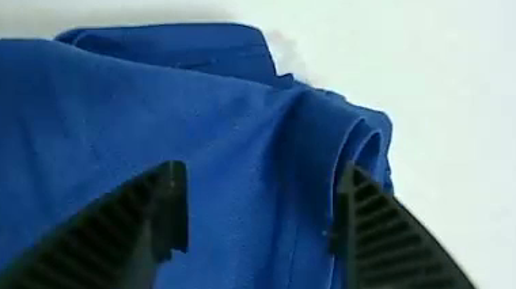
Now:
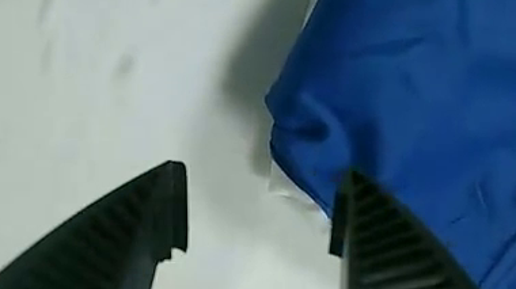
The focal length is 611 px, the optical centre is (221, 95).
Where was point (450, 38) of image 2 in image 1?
[29, 209]
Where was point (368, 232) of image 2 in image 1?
on the gripper
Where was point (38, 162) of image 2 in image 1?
out of view
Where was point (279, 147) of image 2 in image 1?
out of view
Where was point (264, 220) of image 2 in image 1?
out of view
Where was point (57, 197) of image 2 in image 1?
out of view
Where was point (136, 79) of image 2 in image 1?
out of view
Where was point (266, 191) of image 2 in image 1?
out of view
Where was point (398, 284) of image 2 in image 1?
on the gripper
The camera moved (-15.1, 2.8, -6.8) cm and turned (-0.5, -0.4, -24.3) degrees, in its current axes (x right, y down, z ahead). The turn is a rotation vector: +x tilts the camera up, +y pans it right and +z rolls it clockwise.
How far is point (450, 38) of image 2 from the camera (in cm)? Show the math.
Same point in image 1: (29, 209)
Lens distortion: small
Corrected for the turn = (29, 209) rotated by (0.5, 0.4, 24.3) degrees = (5, 116)
Parallax in x = 5 - 450 = -445 px
Pixels from centre = 5 - 221 = -216 px
Depth = (focal length * move right - pixels from centre * move ahead) / parallax = (611 * (-15.1) - (-216) * (-6.8)) / (-445) = (-9226.1 - 1468.8) / (-445) = -10694.9 / (-445) = 24.0 cm
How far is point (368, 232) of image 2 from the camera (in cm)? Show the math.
Same point in image 1: it moves with the camera, so can't triangulate
Depth by eye: about 10.8 cm
